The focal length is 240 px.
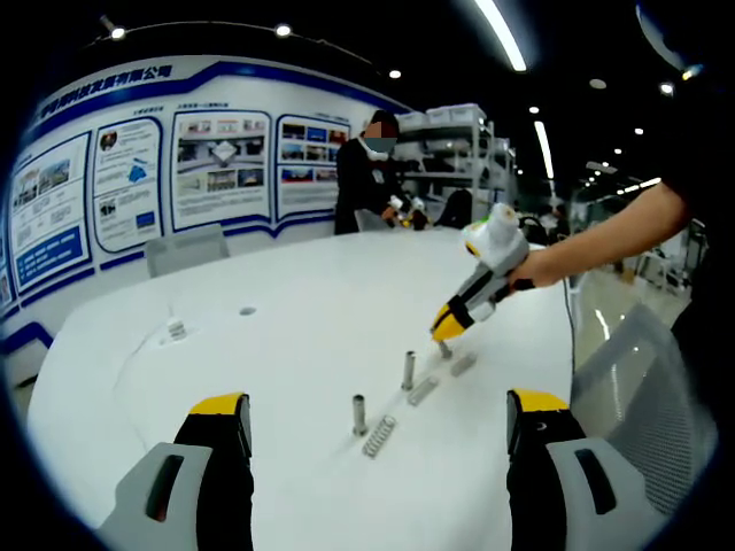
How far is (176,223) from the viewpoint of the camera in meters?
1.471

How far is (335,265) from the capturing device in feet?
2.681

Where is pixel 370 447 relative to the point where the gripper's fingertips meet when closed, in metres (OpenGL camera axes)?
(-0.008, -0.114, -0.094)

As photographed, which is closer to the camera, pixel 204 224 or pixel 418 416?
pixel 418 416

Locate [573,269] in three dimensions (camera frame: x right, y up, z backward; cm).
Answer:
(26.0, 1.5, -24.0)

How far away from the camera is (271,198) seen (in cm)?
210.5

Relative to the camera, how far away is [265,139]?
1853mm

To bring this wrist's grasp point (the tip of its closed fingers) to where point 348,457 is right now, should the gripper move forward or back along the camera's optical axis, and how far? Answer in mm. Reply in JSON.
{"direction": "forward", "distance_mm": 85}

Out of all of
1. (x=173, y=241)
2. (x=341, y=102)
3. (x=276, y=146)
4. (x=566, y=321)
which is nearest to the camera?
(x=566, y=321)

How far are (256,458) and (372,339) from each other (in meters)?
0.274

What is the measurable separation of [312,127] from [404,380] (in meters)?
2.670

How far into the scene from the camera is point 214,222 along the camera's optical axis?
1742mm

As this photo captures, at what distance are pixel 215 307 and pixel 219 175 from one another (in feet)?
5.853

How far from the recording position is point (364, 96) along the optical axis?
2.501m

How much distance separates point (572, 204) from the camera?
10.657 feet

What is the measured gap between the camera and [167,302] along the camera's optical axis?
1.639 ft

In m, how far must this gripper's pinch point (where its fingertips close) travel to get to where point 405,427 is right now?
0.168

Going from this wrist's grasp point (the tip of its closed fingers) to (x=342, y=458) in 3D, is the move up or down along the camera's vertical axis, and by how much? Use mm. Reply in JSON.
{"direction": "down", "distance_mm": 123}

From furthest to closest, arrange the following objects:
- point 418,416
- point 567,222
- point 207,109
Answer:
point 567,222, point 207,109, point 418,416

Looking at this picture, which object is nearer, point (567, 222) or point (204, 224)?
point (204, 224)

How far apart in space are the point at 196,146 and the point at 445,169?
239.6 cm

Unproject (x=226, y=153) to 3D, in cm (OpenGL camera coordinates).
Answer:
(-129.3, 111.7, -162.6)

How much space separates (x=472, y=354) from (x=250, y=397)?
1.122 feet

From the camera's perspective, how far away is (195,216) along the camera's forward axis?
5.230 feet

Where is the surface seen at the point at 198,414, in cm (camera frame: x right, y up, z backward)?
(-7.2, -5.4, -6.8)

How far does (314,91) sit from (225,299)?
258.7 centimetres

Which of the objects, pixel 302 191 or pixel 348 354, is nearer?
pixel 348 354
